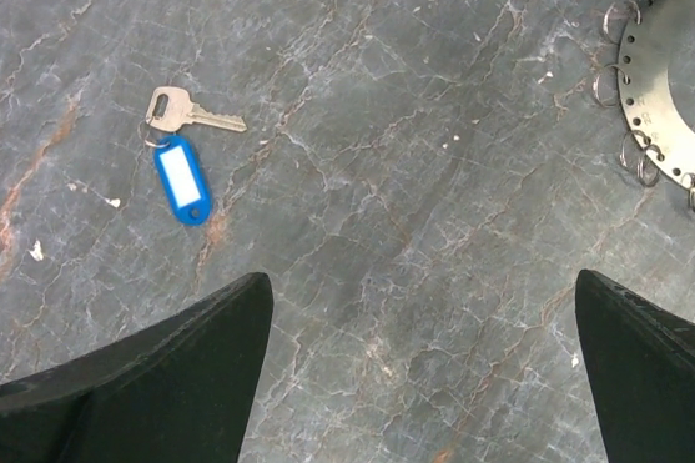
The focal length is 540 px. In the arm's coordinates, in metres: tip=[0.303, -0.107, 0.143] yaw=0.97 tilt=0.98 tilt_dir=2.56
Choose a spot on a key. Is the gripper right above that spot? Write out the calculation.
Key: at (175, 112)
Going straight down, the gripper lands at: (430, 274)
Gap right in the picture ≈ -0.133 m
Gap up in the picture ≈ 0.087 m
Picture right, in the arm's axes = (cos(yaw), sin(yaw)) = (cos(0.97), sin(0.97)) = (0.565, 0.825)
Picture up, in the arm's axes = (-sin(yaw), cos(yaw)) = (-0.825, 0.565)
Move = gap right × picture right + gap up × picture up = -0.133 × (0.565, 0.825) + 0.087 × (-0.825, 0.565) = (-0.147, -0.061) m
Target = tip + move = (0.303, -0.107) + (-0.147, -0.061) = (0.156, -0.168) m
Distance to move = √((-0.147)² + (-0.061)²) = 0.159 m
Lined up (within 0.02 m)? 0.159 ≥ 0.02, so no
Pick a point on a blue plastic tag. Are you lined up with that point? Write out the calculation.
Blue plastic tag: at (175, 156)
Going straight down, the gripper lands at: (430, 274)
Gap right in the picture ≈ -0.131 m
Gap up in the picture ≈ 0.063 m
Picture right, in the arm's axes = (cos(yaw), sin(yaw)) = (cos(0.97), sin(0.97)) = (0.565, 0.825)
Picture up, in the arm's axes = (-sin(yaw), cos(yaw)) = (-0.825, 0.565)
Move = gap right × picture right + gap up × picture up = -0.131 × (0.565, 0.825) + 0.063 × (-0.825, 0.565) = (-0.126, -0.072) m
Target = tip + move = (0.303, -0.107) + (-0.126, -0.072) = (0.177, -0.179) m
Distance to move = √((-0.126)² + (-0.072)²) = 0.145 m
Lined up (within 0.02 m)? 0.145 ≥ 0.02, so no
